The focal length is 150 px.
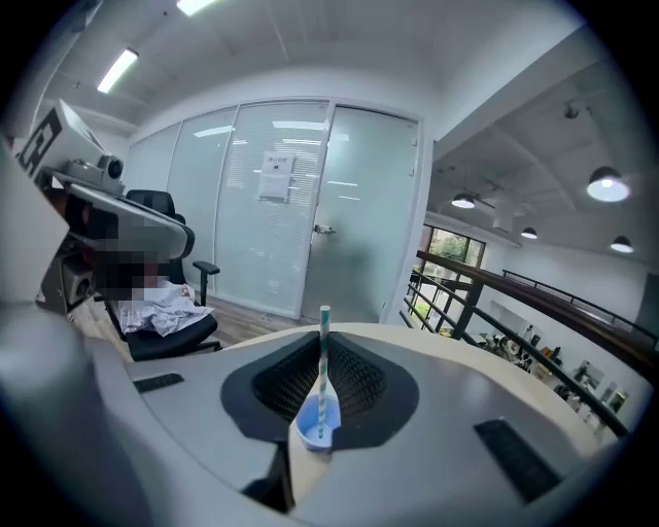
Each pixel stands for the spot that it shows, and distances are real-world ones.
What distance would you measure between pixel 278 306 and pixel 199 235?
4.411 feet

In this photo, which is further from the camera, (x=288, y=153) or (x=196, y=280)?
(x=196, y=280)

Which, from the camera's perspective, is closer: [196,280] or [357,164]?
[357,164]

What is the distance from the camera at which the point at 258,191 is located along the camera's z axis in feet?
4.757

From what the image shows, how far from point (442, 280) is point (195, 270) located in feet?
20.635

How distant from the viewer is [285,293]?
5.447 feet

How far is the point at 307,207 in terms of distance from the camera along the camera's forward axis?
1.446 meters

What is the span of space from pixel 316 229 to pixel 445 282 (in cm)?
517.6

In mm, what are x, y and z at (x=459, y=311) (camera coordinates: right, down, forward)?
(5072, 1948, 4749)

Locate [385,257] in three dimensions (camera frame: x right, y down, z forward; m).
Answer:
(0.582, -0.027, 1.496)

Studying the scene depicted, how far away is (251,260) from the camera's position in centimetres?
161.9

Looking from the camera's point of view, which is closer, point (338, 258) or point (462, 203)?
point (338, 258)

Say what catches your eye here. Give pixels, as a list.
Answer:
- straw [322, 359]

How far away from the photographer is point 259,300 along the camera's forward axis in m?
1.712

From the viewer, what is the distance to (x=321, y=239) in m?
1.525

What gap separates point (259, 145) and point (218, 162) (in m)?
0.556

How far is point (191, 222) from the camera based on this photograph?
5.239ft

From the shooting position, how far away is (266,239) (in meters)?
1.552
